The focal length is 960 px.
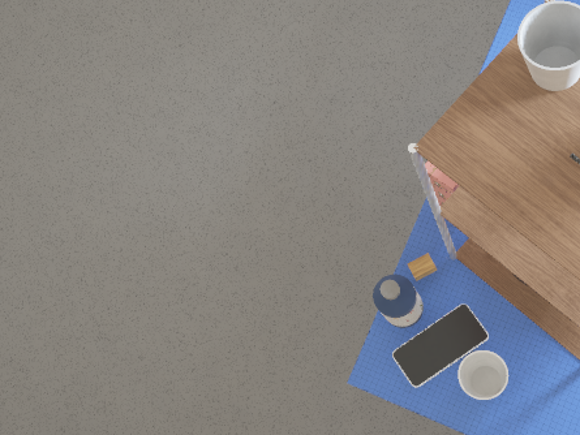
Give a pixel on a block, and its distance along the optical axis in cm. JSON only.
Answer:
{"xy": [422, 267], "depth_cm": 164.3}

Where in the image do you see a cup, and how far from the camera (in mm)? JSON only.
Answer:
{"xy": [482, 375], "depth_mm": 1585}

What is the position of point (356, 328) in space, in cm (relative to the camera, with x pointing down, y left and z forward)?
(29.7, -17.7, 255.2)

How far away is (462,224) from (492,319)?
0.286 m

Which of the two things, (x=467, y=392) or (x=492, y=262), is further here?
(x=492, y=262)

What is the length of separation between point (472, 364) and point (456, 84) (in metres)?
1.284

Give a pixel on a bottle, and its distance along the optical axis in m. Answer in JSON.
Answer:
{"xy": [398, 301], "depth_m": 1.526}

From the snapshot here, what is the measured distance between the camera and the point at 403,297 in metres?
1.528

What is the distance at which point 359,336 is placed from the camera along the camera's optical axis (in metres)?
2.544

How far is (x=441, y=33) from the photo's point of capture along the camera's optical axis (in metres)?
2.734

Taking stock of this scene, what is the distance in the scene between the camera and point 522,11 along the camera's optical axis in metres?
1.756

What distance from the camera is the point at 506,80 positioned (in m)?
1.158

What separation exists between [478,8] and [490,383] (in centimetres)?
145.3

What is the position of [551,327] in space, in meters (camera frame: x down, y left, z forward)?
(0.181, -0.431, 1.577)

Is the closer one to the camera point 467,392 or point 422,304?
point 467,392

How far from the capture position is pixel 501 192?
1.120m

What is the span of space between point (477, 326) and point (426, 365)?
0.353 feet

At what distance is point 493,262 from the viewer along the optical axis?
163.2 cm

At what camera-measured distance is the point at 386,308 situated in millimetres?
1538
